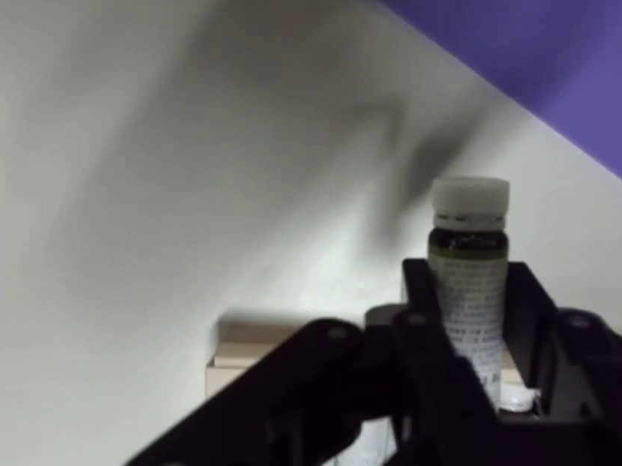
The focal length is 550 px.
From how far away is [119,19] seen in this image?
23.5cm

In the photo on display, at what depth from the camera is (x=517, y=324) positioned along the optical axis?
14.5cm

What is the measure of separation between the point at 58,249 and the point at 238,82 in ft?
0.358

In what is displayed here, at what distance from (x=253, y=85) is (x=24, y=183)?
10.7 centimetres

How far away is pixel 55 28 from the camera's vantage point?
0.236 metres

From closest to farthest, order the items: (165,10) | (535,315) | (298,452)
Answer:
(298,452)
(535,315)
(165,10)

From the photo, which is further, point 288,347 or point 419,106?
point 419,106

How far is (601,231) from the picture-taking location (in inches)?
10.17

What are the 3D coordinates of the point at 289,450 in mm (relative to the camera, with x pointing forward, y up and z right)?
(100, -39, -4)

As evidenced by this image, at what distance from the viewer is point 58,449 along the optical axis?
0.916ft

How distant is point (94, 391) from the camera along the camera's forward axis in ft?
0.895

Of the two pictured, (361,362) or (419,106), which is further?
(419,106)

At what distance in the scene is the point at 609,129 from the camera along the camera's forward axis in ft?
0.808

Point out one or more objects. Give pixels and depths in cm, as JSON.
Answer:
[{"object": "small dark bottle", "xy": [470, 287], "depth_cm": 15.2}]

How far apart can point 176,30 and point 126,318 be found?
131 millimetres

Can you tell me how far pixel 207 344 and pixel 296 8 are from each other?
0.158 m

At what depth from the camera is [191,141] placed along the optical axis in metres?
0.247

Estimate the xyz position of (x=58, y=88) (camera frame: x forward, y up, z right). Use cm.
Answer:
(24.2, 6.0, -10.4)
